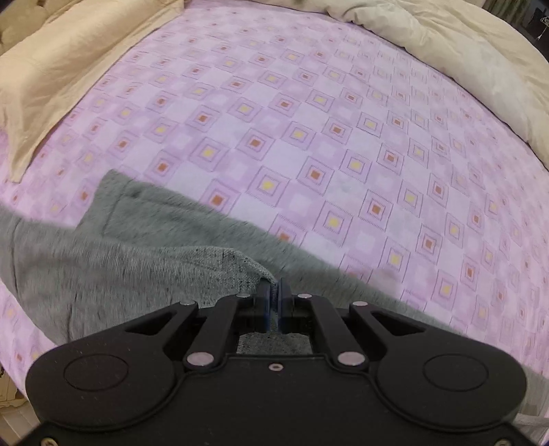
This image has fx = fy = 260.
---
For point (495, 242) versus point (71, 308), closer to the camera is point (71, 308).
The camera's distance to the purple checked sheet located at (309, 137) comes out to 28.4 centimeters.
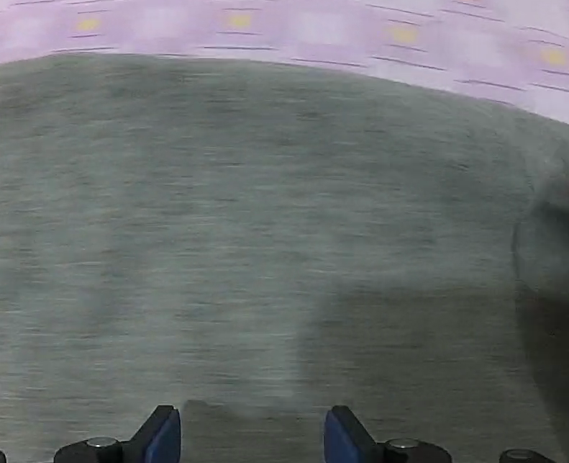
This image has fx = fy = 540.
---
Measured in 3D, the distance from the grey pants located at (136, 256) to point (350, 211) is 7.3 centimeters.
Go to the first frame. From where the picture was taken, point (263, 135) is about 28.0 centimeters away.
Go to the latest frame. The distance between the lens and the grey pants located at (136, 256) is 17.2 centimeters.
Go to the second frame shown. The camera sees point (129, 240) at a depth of 17.4 centimeters.
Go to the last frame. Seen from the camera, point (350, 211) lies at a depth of 18.1 centimeters.
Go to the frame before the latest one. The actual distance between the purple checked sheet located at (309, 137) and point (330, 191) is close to 7.4 centimeters.
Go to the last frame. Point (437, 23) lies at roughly 24.4 centimeters from the camera.
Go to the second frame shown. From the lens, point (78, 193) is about 18.0 centimeters away.
